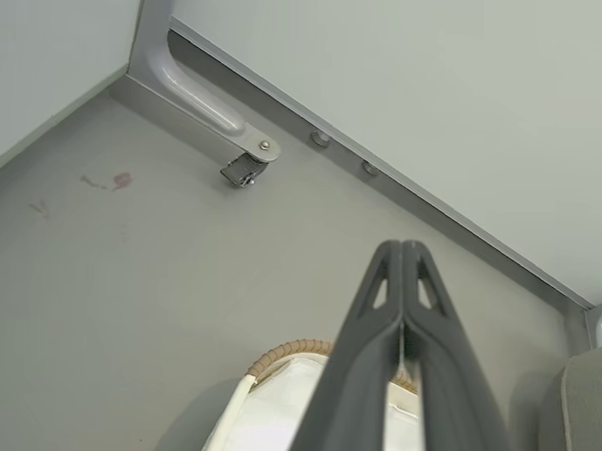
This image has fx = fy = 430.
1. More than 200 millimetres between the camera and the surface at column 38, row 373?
Yes.
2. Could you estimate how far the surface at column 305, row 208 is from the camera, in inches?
26.8 inches.
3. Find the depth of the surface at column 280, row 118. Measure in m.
0.764 metres.
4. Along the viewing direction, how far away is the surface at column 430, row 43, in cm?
54.3 centimetres.
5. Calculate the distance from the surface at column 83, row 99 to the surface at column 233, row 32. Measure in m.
0.227 metres.
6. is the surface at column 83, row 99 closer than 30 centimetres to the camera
No.
